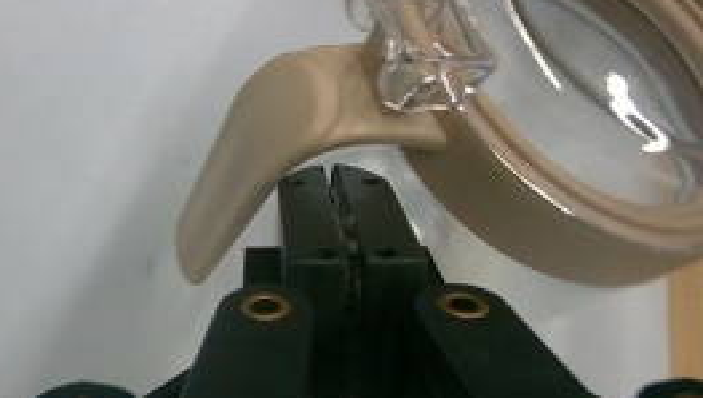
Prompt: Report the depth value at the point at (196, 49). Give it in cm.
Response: Approx. 20.0 centimetres.

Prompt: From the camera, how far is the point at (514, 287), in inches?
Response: Approx. 8.1 inches.

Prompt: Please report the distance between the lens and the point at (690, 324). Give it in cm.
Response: Approx. 24.8 centimetres.

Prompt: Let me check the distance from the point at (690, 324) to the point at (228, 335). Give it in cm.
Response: Approx. 23.7 centimetres.

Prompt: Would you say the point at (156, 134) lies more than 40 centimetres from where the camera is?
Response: No.

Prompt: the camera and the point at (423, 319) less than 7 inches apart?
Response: Yes.

